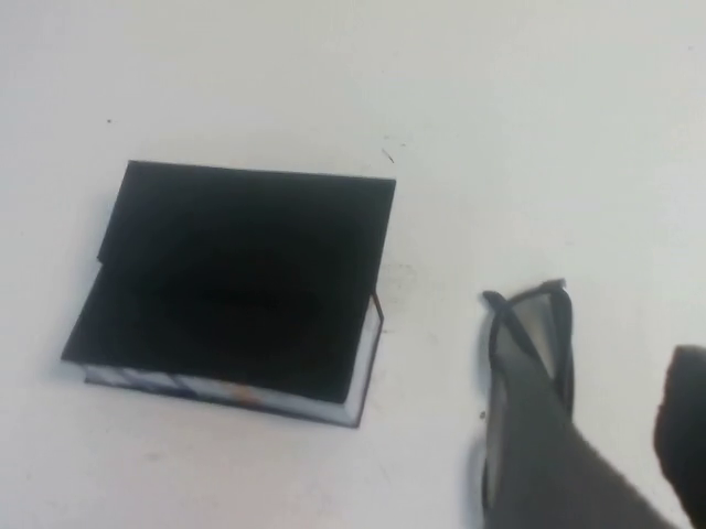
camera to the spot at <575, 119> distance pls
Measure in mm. 427 mm.
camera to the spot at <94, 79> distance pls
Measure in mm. 541 mm.
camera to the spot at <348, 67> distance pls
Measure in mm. 489 mm.
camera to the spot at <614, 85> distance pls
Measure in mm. 433 mm.
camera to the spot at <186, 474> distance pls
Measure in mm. 368 mm.
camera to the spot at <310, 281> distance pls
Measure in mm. 362 mm.
